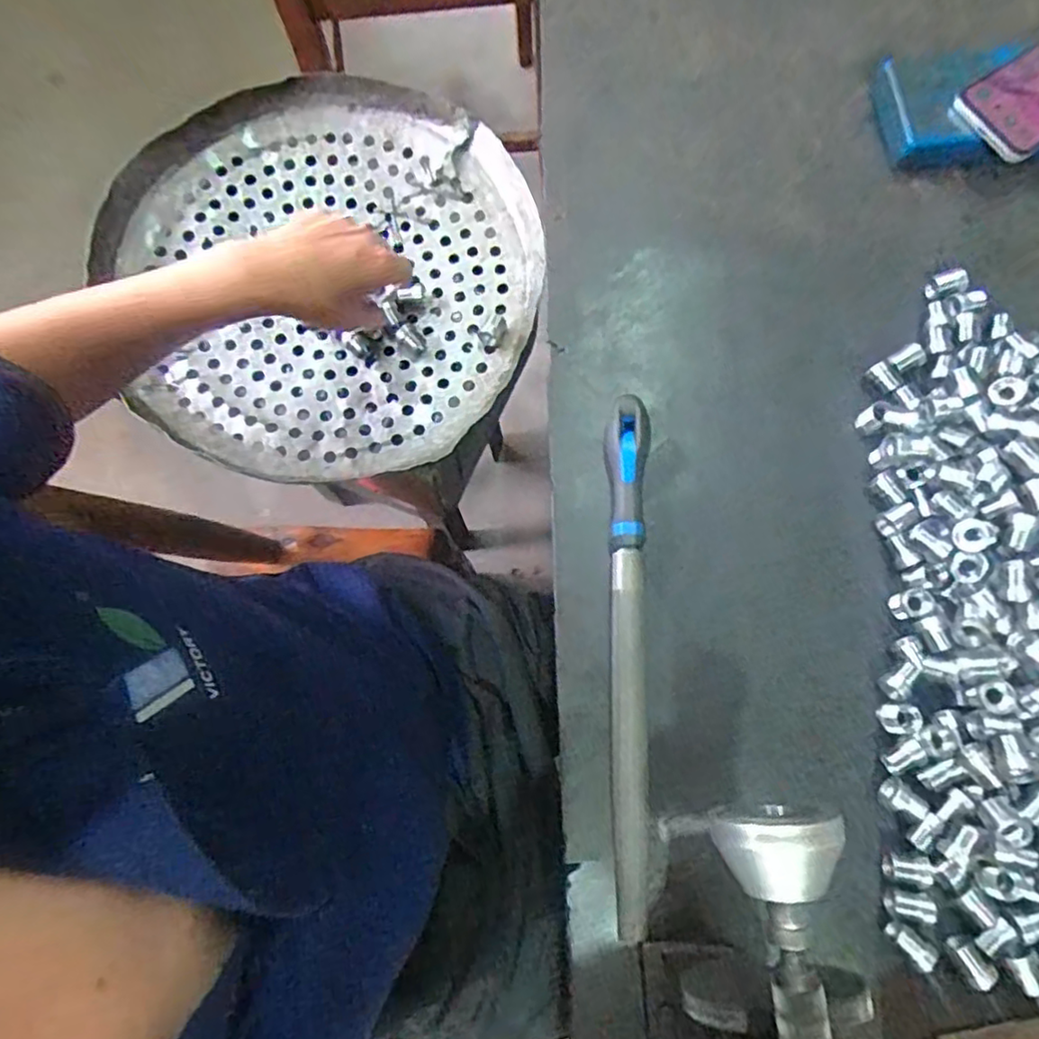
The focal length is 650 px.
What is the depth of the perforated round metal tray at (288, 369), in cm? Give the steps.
Opposite edges: (87, 278), (545, 278)
Physical span ≈ 40.9 cm
Span in pixels = 545 - 87 = 458 px
Distance = focal length × physical span / span in pixels = 650 × 40.9 / 458 = 58.0 cm
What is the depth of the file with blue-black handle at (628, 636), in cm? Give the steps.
Opposite edges: (628, 395), (625, 943)
Physical span ≈ 37.7 cm
Span in pixels = √((628 - 625)² + (943 - 395)²) = 548 px
Distance = focal length × physical span / span in pixels = 650 × 37.7 / 548 = 44.7 cm
